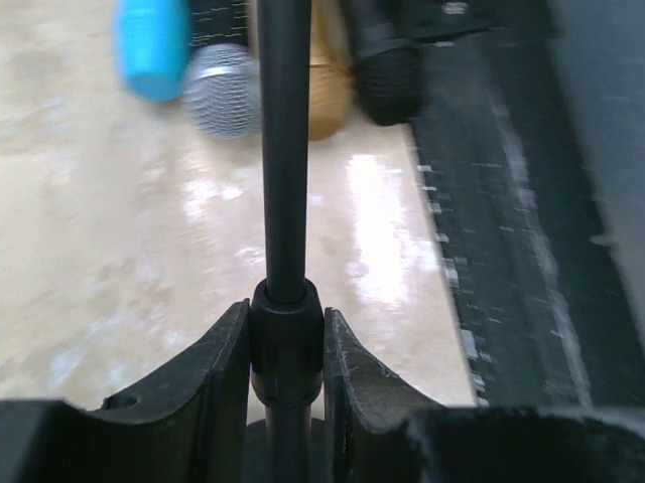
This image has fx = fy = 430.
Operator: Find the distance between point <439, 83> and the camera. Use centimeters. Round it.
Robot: Roughly 30 centimeters.
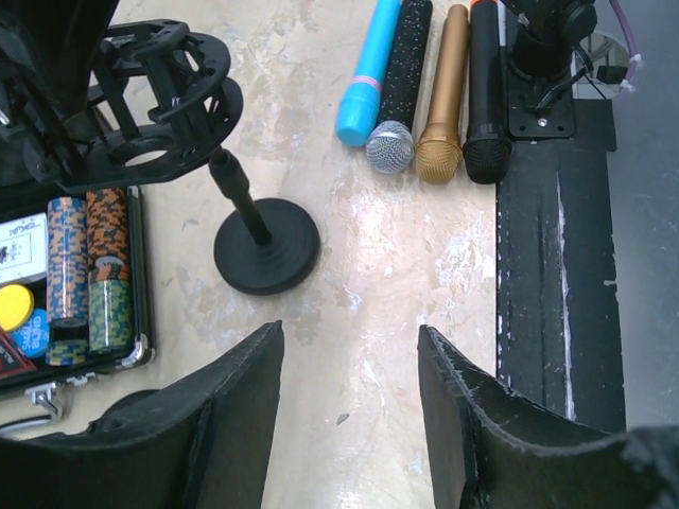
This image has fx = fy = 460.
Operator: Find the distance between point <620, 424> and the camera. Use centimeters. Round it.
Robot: Roughly 38 centimeters.
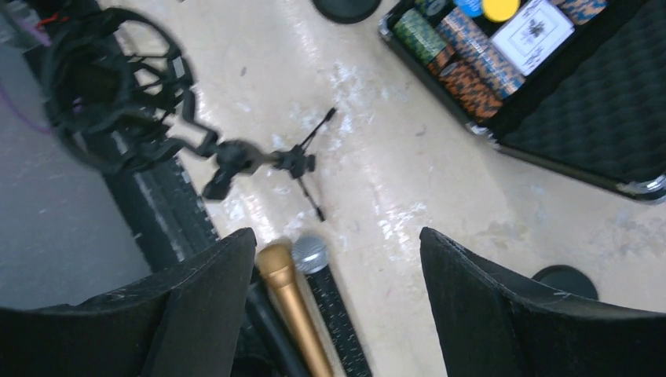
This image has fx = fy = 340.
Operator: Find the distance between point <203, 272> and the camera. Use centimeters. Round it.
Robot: Roughly 9 centimeters.
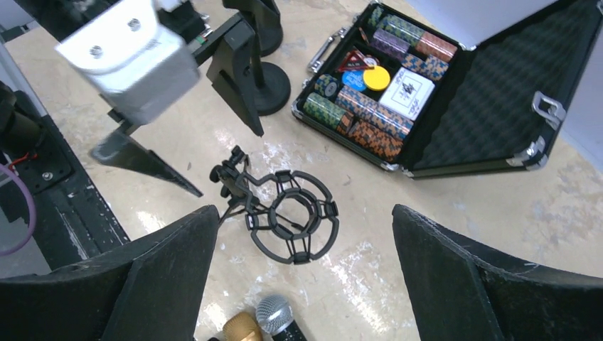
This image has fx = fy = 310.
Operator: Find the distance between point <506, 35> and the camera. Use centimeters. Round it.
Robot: Roughly 51 centimeters.
